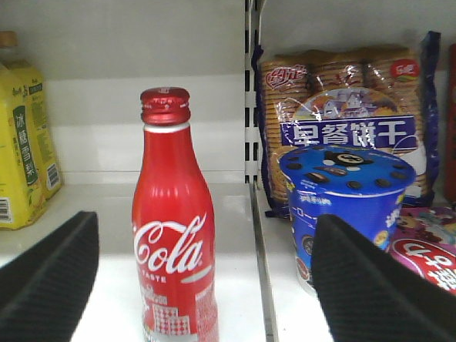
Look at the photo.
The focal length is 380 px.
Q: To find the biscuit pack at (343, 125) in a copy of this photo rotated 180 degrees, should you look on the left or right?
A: left
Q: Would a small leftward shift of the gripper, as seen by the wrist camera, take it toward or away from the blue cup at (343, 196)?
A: away from
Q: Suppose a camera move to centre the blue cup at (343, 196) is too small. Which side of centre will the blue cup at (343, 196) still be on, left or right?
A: right
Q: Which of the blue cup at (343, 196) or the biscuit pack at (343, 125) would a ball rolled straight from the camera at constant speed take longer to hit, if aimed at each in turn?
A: the biscuit pack
